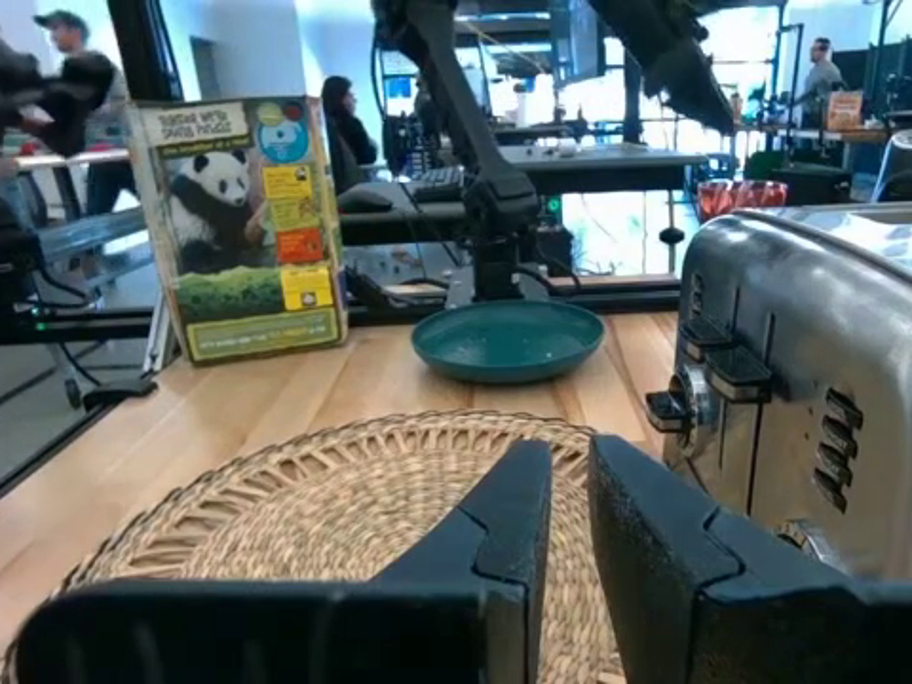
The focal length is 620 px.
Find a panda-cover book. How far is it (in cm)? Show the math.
Pixel: (230, 168)
Opposite edges: (222, 100), (259, 354)
Apparent span = √((259 − 222)² + (354 − 100)²) = 257 px
True span ≈ 25.1 cm
Depth = focal length × true span ÷ apparent span = 620 × 25.1 ÷ 257 = 60.6 cm
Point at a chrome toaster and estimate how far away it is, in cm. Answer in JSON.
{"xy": [890, 411], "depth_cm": 18.1}
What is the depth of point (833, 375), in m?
0.212
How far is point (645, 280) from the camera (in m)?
0.842
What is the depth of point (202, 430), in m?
0.520
